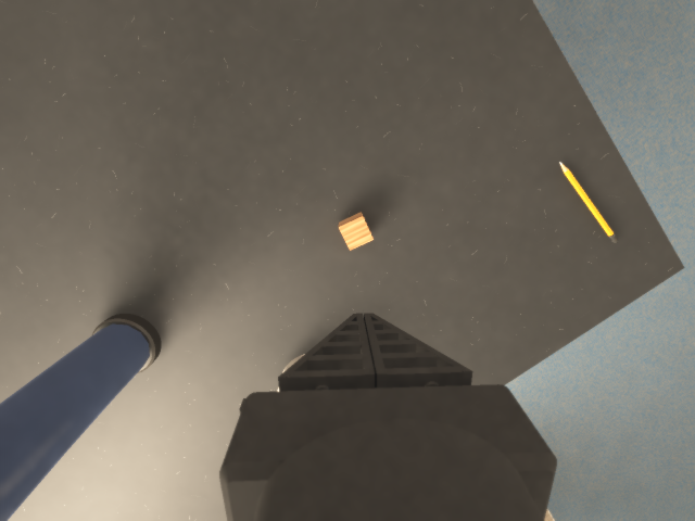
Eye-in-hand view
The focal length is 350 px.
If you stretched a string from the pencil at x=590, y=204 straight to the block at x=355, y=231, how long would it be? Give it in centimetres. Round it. 31 cm
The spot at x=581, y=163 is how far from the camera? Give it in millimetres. 452 mm
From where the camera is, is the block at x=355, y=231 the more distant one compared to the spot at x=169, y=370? no
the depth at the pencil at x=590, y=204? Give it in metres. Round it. 0.46 m
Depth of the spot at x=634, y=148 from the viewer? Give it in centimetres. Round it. 114 cm
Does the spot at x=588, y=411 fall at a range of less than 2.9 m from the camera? yes
